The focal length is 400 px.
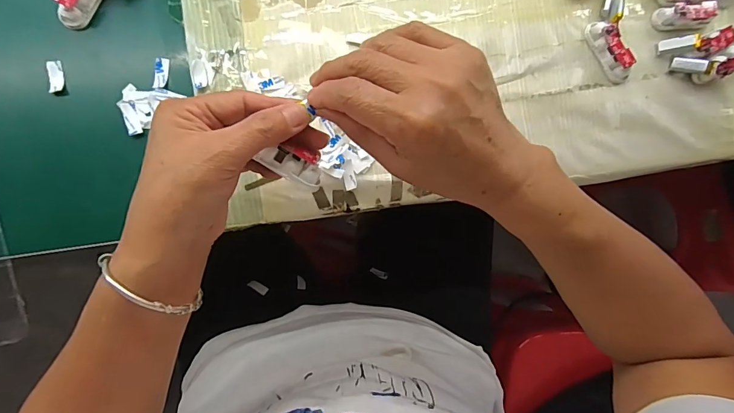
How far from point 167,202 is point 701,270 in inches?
37.27

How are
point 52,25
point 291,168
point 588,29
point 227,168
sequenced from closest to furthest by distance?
point 227,168 < point 291,168 < point 52,25 < point 588,29

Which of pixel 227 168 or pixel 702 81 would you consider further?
pixel 702 81

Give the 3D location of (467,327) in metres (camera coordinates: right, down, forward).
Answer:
(0.143, 0.173, 0.563)

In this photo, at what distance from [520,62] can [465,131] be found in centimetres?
21.1

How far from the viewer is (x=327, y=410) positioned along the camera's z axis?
0.971 feet

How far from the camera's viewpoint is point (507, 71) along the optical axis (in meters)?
0.370

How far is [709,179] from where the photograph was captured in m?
0.716

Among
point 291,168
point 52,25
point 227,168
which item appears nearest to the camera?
point 227,168

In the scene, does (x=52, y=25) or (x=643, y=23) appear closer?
(x=52, y=25)

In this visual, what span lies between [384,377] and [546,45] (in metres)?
0.344

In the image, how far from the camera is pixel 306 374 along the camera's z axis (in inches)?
14.63

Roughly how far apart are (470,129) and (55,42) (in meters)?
0.345

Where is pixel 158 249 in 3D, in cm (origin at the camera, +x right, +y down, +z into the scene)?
(-11.7, 2.4, 22.7)

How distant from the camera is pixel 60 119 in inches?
12.88

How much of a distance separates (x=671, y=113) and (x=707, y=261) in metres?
0.544

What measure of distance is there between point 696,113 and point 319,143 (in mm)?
388

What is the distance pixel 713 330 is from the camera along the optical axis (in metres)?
0.254

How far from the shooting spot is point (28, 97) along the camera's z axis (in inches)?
12.79

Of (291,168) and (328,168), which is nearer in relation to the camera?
(291,168)

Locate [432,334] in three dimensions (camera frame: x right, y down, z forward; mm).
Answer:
(73, 143, 442)

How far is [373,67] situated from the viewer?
0.213 m

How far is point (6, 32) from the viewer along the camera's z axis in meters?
0.326
